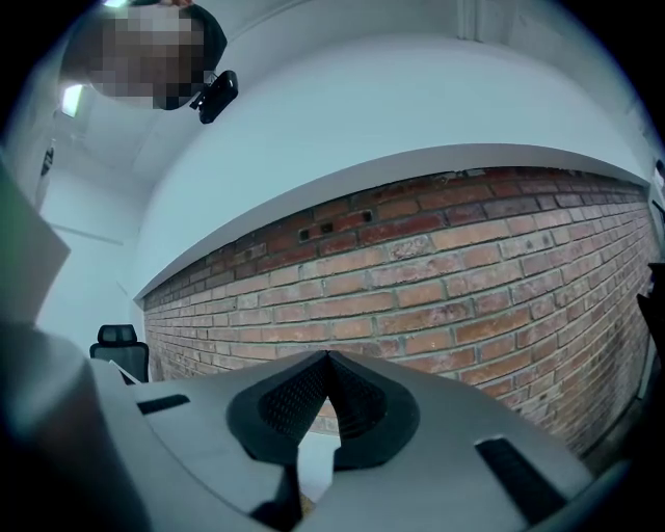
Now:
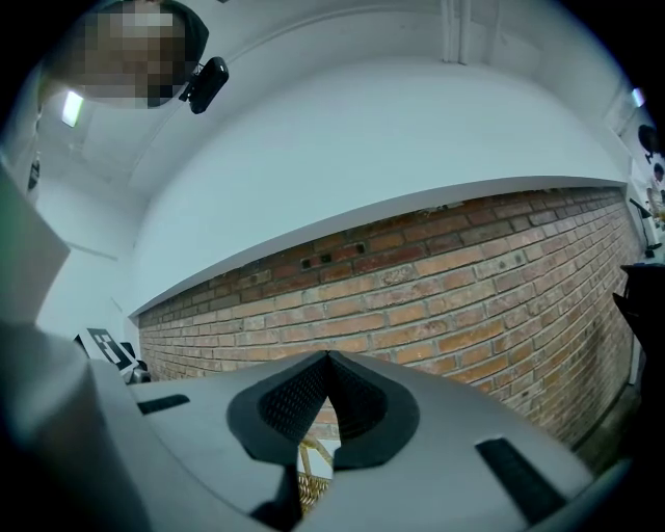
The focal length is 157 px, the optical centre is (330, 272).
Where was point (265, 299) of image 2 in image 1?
[259, 275]
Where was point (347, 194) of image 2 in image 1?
[351, 150]
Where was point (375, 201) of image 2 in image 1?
[384, 155]
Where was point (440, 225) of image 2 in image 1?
[460, 194]
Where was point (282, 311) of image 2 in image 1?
[276, 288]
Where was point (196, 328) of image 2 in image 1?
[193, 308]
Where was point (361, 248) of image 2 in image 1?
[367, 216]
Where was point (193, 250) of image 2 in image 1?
[189, 225]
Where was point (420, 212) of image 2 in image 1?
[437, 177]
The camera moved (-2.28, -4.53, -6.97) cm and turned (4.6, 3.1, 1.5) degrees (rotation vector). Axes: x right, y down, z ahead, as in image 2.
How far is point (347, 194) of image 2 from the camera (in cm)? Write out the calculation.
Same point in image 1: (351, 150)
Lens distortion: too large to triangulate
Depth ~ 39.9 cm
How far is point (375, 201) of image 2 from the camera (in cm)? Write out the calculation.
Same point in image 1: (384, 155)
Lens distortion: too large to triangulate
Depth ~ 37.3 cm
